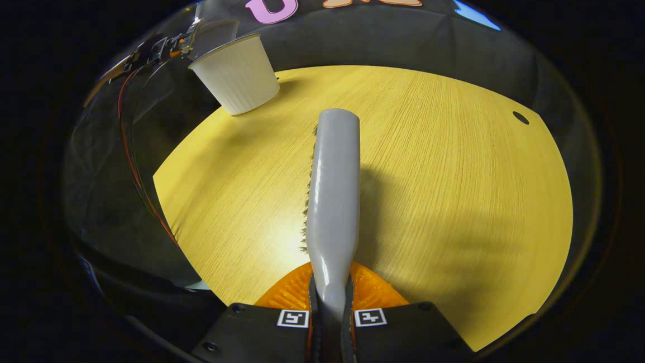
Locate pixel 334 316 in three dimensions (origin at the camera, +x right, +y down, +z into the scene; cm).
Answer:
(0.6, 8.6, 7.7)

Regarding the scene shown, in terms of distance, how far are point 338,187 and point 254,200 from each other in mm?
154

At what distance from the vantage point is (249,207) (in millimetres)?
221

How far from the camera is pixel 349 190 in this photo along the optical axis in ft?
0.349

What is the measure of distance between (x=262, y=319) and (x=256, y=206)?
0.577ft

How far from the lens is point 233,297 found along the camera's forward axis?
0.515 ft

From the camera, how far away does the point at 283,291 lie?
87 mm

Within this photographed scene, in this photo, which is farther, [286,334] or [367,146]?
[367,146]

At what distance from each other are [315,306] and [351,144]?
0.111 metres

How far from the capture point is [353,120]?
0.124 metres

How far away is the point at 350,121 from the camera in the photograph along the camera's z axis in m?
0.123

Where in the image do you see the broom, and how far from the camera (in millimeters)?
(335, 190), 106 millimeters

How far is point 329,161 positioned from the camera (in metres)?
0.112

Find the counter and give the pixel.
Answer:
[448, 180]

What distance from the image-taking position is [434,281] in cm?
12.0

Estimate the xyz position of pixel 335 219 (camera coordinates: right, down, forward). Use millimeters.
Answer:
(7, 24, 100)

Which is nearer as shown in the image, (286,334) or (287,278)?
(286,334)

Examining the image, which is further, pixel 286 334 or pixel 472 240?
pixel 472 240
